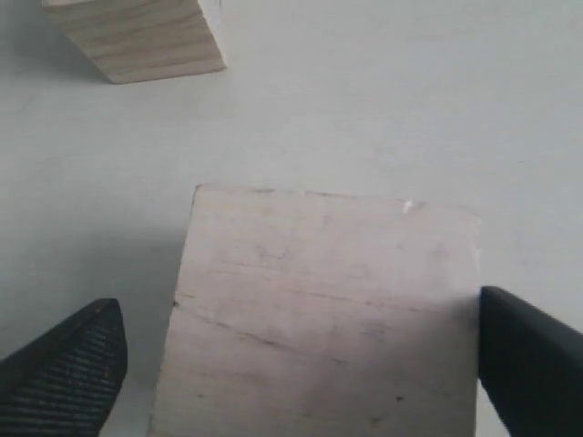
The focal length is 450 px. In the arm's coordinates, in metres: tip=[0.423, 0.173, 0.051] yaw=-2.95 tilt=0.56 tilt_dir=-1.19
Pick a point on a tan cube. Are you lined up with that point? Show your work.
Tan cube: at (138, 40)
Where the gripper would land: (296, 327)
Error right in the image ≈ -0.075 m
Error up in the image ≈ 0.116 m
Image right, in the arm's axes = (cos(yaw), sin(yaw)) = (cos(-2.95), sin(-2.95)) = (-0.982, -0.190)
Image up, in the arm's axes = (-sin(yaw), cos(yaw)) = (0.190, -0.982)
Move = error right * image right + error up * image up = -0.075 * (-0.982, -0.190) + 0.116 * (0.190, -0.982) = (0.096, -0.100) m
Goal = tip + move = (0.423, 0.173) + (0.096, -0.100) = (0.519, 0.073) m
Length of the move = sqrt(0.096^2 + (-0.100)^2) = 0.139 m
Lined up (within 0.02 m)? 0.139 >= 0.02, so no
